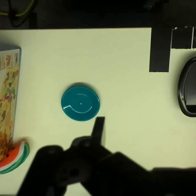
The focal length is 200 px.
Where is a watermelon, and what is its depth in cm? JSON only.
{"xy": [13, 156], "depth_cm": 52.3}
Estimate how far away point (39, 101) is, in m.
0.523
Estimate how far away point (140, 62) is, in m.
0.498
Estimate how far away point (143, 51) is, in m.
0.491
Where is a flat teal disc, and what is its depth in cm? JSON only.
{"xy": [81, 102], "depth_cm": 51.9}
